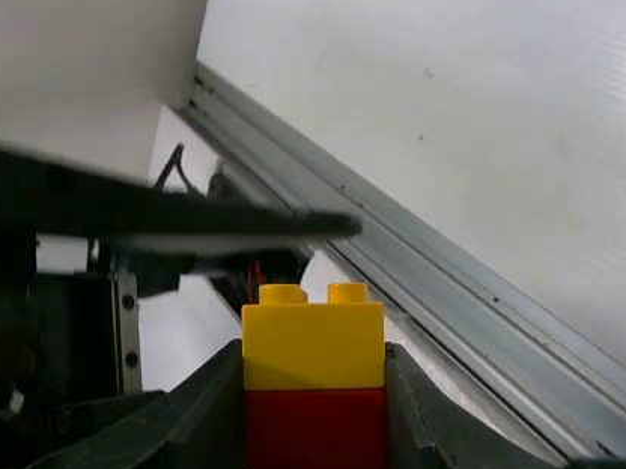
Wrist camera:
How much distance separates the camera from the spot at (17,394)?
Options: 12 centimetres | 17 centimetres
17 centimetres
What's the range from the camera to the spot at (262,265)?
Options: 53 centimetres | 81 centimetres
53 centimetres
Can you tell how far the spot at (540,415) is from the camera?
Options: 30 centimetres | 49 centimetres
30 centimetres
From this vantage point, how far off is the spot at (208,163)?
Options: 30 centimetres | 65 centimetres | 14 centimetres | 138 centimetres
65 centimetres
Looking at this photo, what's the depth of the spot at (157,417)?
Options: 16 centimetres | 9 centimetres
9 centimetres
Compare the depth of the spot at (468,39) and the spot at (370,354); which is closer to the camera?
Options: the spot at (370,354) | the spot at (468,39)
the spot at (370,354)
